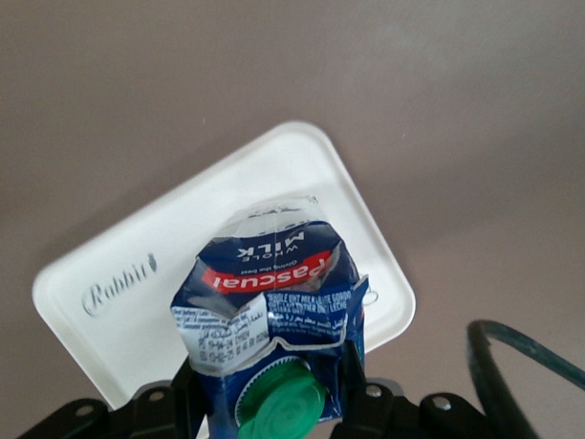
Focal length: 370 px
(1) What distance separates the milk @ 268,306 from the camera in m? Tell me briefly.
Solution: The estimated depth of the milk @ 268,306 from the camera is 0.120m.
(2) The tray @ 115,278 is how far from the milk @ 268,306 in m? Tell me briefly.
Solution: The direct distance between the milk @ 268,306 and the tray @ 115,278 works out to 0.255m.
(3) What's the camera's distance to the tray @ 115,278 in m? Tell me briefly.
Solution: From where the picture was taken, the tray @ 115,278 is about 0.326m away.
